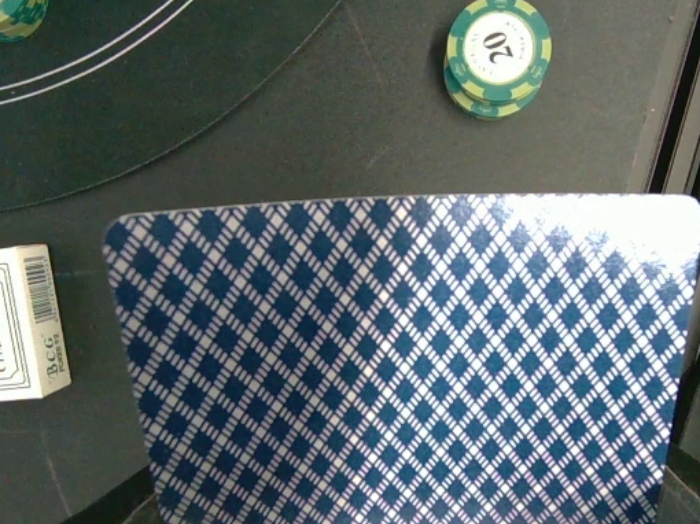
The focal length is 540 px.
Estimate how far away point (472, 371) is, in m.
0.07
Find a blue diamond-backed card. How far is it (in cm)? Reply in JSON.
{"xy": [408, 393], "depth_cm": 6.9}
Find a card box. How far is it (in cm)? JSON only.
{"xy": [17, 323], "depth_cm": 22.2}
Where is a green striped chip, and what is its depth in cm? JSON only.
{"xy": [497, 55], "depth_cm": 20.6}
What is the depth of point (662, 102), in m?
0.22
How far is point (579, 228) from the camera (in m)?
0.06
